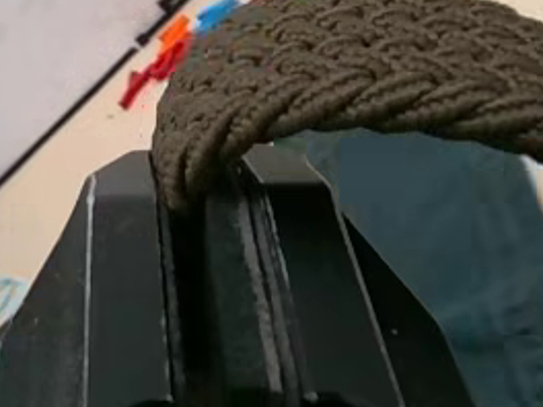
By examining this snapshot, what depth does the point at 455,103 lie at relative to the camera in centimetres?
7.0

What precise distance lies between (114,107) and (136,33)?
0.089 metres

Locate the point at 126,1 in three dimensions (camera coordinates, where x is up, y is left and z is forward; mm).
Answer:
(185, 131, 716)

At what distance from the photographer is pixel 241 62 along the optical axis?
7.5cm

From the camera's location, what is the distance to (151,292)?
0.215 ft

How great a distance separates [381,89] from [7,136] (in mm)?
725

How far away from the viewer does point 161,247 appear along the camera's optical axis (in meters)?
0.071

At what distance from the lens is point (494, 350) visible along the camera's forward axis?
0.289 metres

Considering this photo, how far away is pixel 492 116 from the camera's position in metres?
0.071

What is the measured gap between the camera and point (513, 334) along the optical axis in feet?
0.949

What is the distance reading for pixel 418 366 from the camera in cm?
6.5

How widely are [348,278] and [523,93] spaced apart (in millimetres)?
22

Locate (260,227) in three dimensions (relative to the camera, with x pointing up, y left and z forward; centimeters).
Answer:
(-0.2, 0.1, 7.3)

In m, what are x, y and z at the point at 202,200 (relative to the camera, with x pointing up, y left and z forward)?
(0.000, 0.006, 0.075)

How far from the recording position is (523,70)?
0.073m
